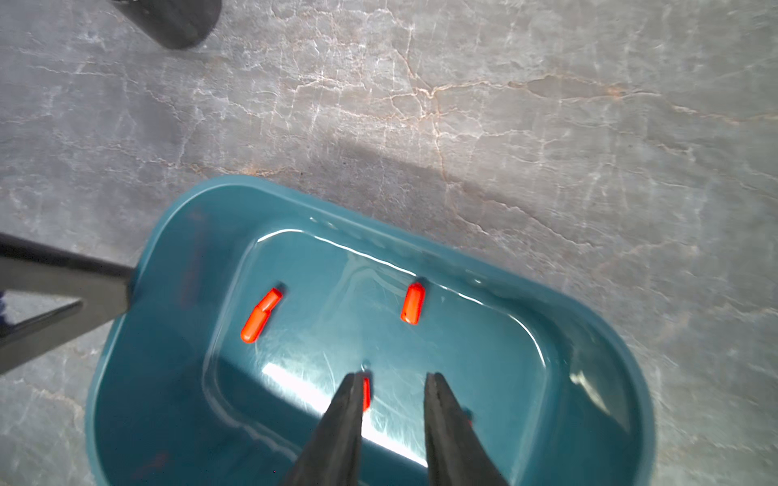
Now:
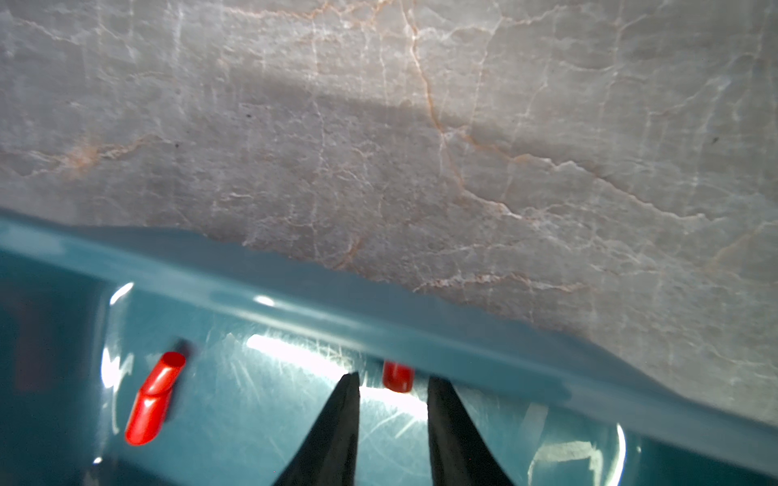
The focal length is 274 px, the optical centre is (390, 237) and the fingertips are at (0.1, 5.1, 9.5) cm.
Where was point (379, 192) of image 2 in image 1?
[410, 211]
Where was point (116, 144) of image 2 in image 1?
[268, 169]
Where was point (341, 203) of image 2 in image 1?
[388, 215]
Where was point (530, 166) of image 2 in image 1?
[494, 206]
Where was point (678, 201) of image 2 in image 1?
[575, 235]
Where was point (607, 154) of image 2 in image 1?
[536, 205]
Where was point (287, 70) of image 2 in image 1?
[368, 143]
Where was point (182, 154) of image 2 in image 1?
[304, 179]
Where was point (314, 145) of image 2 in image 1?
[377, 182]
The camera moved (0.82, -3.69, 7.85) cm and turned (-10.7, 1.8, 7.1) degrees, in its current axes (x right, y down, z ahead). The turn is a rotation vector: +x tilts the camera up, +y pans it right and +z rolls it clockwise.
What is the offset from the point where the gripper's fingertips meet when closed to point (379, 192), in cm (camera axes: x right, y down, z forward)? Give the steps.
Same point in image 1: (410, 211)
Lens distortion: small
Without the rotation = (410, 211) rotated by (10.7, -1.8, -7.1) degrees = (395, 156)
Disparity in y = 156 - 192 = -36 px
Pixels from centre = 156 - 237 = -81 px
Depth = (focal length * move down - pixels from centre * move ahead) / disparity = (274 * (-3.69) - (-81) * 7.85) / (-36) = (-1011.06 - (-635.85)) / (-36) = -375.21 / (-36) = 10.4 cm
Right of the camera = (x - centre x) * depth / focal length = (379 - 390) * 10.4 / 274 = -0.4 cm
Down from the camera = (y - centre y) * depth / focal length = (192 - 237) * 10.4 / 274 = -1.7 cm
Offset = (right, down, depth) - fingertips = (-0.4, -1.7, 10.4) - (0.1, 5.1, 9.5) = (-0.5, -6.8, 0.9) cm
If I closed now, would that point be between the fingertips? no
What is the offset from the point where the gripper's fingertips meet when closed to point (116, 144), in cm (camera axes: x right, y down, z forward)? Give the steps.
Same point in image 1: (268, 169)
Lens distortion: small
Without the rotation = (268, 169) rotated by (10.7, -1.8, -7.1) degrees = (238, 128)
Disparity in x = 238 - 116 = 122 px
Pixels from centre = 238 - 390 = -152 px
Depth = (focal length * move right - pixels from centre * move ahead) / disparity = (274 * 0.82 - (-152) * 7.85) / 122 = (224.68 - (-1193.2)) / 122 = 1417.88 / 122 = 11.6 cm
Right of the camera: about -11.7 cm
Down from the camera: about -3.7 cm
Offset = (right, down, depth) - fingertips = (-11.7, -3.7, 11.6) - (0.1, 5.1, 9.5) = (-11.8, -8.8, 2.1) cm
If I closed now, would that point be between the fingertips? no
